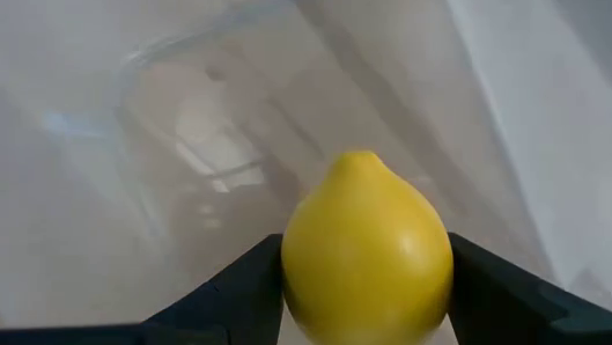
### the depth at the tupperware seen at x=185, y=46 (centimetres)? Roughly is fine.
13 centimetres.

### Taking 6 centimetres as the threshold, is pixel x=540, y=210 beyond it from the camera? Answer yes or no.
Yes.

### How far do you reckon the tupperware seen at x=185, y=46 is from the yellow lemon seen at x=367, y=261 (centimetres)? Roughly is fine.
9 centimetres.

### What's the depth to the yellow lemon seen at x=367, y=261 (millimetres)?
77 millimetres.

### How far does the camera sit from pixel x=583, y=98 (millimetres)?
126 millimetres.

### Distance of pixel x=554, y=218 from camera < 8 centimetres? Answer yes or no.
No.

